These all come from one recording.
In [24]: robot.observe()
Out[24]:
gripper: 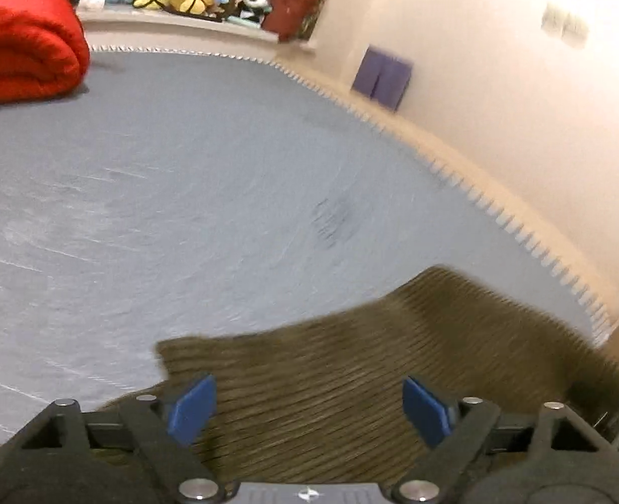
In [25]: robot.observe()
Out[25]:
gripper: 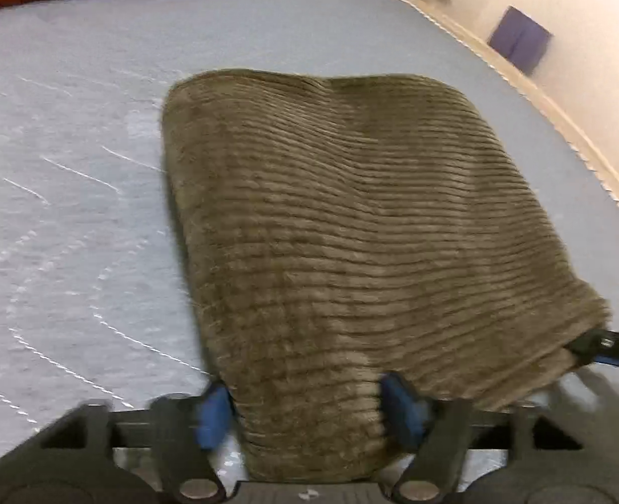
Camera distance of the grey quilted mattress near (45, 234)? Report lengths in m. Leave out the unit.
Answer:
0.210
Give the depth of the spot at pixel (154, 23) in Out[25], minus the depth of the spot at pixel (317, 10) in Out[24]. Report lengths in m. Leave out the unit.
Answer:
-0.907
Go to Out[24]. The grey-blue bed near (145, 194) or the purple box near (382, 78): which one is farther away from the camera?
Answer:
purple box
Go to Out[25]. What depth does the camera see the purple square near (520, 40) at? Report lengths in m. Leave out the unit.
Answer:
1.052
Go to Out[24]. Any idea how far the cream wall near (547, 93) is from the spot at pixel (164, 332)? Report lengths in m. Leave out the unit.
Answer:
1.368
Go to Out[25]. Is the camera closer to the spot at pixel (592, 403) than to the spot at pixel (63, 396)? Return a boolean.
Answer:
False
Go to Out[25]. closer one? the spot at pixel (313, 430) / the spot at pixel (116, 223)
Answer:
spot at pixel (313, 430)
